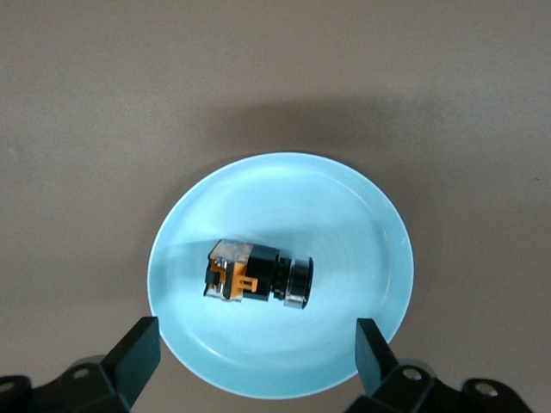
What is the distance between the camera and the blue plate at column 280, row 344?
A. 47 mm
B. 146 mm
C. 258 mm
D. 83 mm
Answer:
C.
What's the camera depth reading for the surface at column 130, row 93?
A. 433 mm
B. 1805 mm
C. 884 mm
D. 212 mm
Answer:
D.
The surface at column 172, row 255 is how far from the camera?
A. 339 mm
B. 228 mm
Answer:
B.
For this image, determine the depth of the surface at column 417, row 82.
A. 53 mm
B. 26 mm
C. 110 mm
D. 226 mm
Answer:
D.
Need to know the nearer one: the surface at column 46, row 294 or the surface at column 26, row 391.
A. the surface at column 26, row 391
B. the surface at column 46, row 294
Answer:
A.
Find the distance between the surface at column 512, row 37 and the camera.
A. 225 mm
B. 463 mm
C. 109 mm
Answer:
A.
